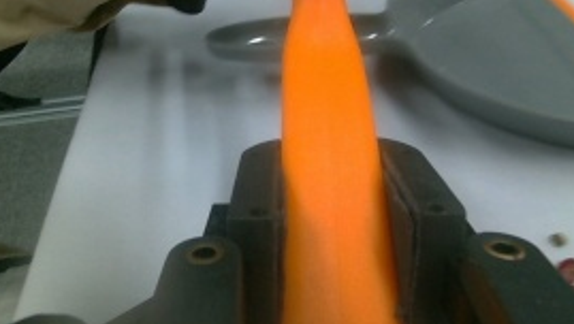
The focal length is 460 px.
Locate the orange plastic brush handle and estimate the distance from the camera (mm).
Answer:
[327, 109], 95 mm

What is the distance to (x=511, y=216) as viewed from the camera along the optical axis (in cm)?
21.3

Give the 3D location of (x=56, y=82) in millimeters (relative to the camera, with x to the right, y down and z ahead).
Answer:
(-721, -251, 1438)

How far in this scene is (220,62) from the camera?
29.9 cm

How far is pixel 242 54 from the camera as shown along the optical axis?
249 mm

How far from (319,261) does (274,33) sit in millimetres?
193

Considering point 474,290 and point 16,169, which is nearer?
point 474,290

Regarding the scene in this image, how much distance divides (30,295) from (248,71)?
0.171 m

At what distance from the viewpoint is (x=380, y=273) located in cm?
8.1

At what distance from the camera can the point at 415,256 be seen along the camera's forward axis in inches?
2.99

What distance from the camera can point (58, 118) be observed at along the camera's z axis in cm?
134.0

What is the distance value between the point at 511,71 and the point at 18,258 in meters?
0.434

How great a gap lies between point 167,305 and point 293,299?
26mm

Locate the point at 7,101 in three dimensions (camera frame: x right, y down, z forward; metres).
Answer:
(-0.824, -0.180, 1.352)

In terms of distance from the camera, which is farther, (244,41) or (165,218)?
(244,41)

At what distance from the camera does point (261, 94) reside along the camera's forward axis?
0.905 ft

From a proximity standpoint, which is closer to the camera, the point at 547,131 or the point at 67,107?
the point at 547,131

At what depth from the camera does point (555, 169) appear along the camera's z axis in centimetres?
23.0
